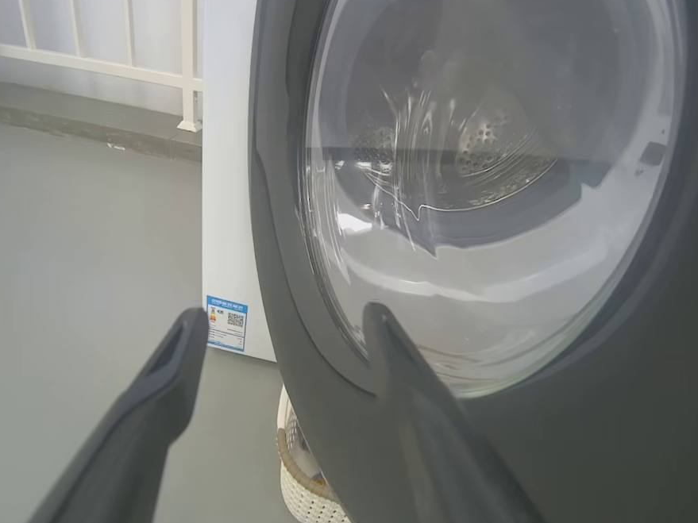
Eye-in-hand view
depth from camera for the point at (x=133, y=201)
Answer in centimeters. Number only.

96.9

Is it the point at (x=50, y=436) or the point at (x=80, y=167) that's farther from the camera?

point at (x=80, y=167)

how far between the point at (x=80, y=167) and the point at (x=133, y=201)
Answer in centimeters. Number only.

26.4

Report the depth value at the point at (x=241, y=259). Answer in centimeters. Number only.

52.0

